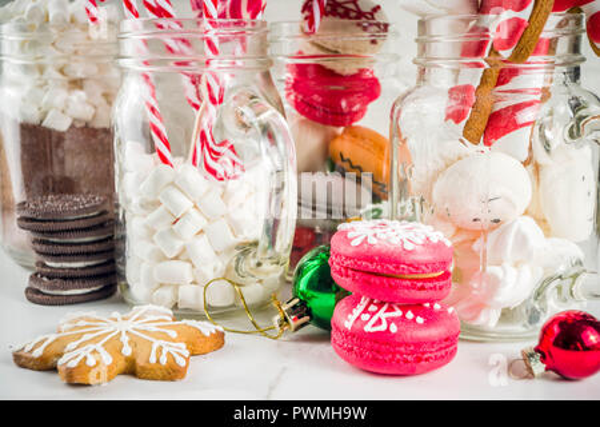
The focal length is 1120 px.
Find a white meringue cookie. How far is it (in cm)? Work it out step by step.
Pixel: (483, 191)
Edges: (434, 200), (530, 182)
Size in pixels = sqrt((530 - 434)^2 + (200 - 182)^2) = 98 px
Real size ≈ 4.2 cm
Distance = focal length * real size / size in pixels = 1120 * 4.2 / 98 = 48.0 cm
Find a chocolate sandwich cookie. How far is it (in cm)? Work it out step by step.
Pixel: (64, 223)
Edges: (19, 226), (112, 218)
Size in pixels = sqrt((112 - 19)^2 + (226 - 218)^2) = 93 px
Real size ≈ 4.6 cm
Distance = focal length * real size / size in pixels = 1120 * 4.6 / 93 = 55.4 cm
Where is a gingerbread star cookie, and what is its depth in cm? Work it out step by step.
Pixel: (120, 346)
Edges: (14, 356), (222, 338)
Size in pixels = sqrt((222 - 14)^2 + (356 - 338)^2) = 209 px
Real size ≈ 8.6 cm
Distance = focal length * real size / size in pixels = 1120 * 8.6 / 209 = 46.1 cm
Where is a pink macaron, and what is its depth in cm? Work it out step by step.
Pixel: (394, 335)
Edges: (332, 330), (458, 340)
Size in pixels = sqrt((458 - 332)^2 + (340 - 330)^2) = 126 px
Real size ≈ 5.1 cm
Distance = focal length * real size / size in pixels = 1120 * 5.1 / 126 = 45.3 cm
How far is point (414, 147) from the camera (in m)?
0.517
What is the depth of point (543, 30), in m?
0.484
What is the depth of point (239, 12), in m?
0.535
